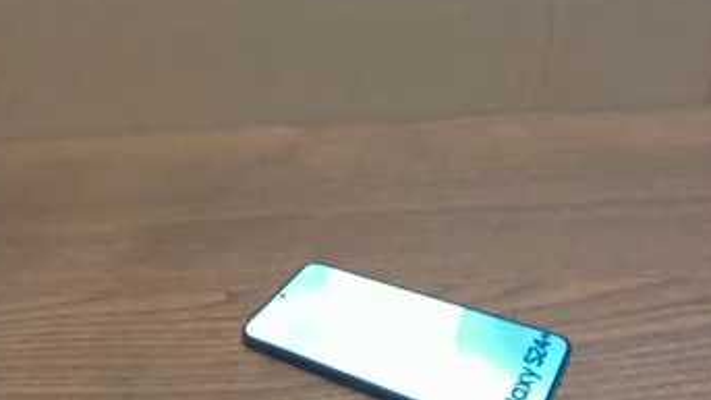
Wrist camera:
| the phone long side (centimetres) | 15.6 |
